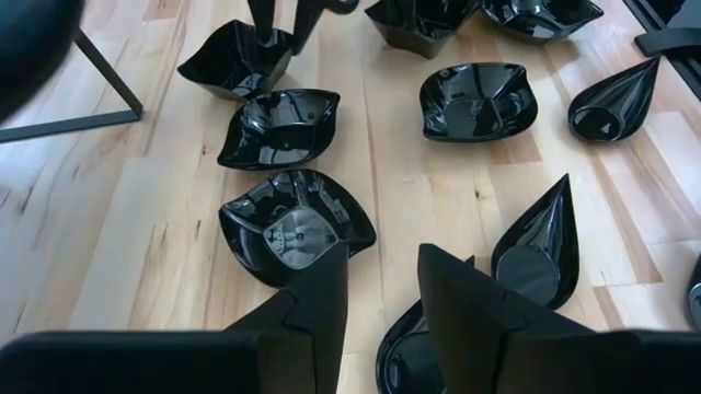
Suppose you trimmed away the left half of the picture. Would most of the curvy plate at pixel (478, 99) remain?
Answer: Yes
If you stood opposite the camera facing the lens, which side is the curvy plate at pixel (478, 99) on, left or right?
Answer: Left
